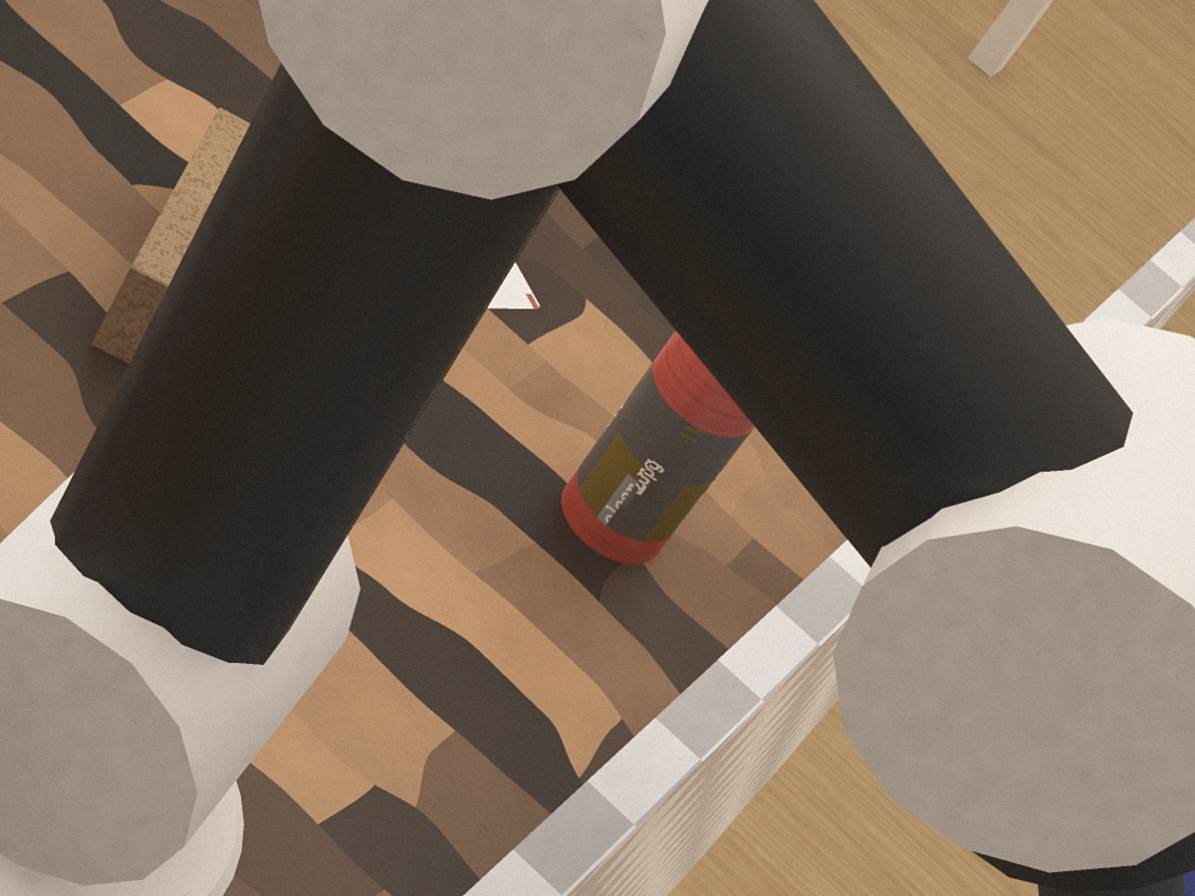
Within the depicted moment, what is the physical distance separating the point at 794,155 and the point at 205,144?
533mm

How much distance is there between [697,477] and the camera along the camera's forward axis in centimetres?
109.1

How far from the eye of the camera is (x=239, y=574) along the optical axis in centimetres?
73.7

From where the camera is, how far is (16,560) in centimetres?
76.4

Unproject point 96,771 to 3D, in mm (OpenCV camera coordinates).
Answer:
(-147, 95, 763)

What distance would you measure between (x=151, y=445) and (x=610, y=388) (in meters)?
0.502

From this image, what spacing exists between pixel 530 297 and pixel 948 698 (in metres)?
0.596

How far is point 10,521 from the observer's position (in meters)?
0.969

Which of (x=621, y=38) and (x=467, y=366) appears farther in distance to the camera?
(x=467, y=366)

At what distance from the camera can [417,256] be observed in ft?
2.166

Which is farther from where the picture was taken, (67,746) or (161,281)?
(161,281)

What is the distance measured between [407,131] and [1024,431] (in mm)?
168

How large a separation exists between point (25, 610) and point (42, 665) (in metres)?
0.019

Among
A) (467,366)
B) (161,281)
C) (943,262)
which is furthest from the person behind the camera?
(467,366)

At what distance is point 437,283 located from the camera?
2.197 ft

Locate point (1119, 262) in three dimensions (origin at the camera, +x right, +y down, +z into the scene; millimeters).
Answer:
(661, -235, 3287)

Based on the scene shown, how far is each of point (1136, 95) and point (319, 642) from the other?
118.29 inches

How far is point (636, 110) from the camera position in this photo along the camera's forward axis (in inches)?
23.28

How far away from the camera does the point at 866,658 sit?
2.151 ft

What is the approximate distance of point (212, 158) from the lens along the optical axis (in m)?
1.099

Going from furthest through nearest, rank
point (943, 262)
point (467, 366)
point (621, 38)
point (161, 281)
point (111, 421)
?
point (467, 366) → point (161, 281) → point (111, 421) → point (943, 262) → point (621, 38)

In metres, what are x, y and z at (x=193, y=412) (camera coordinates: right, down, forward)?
(-0.110, -0.010, 0.707)
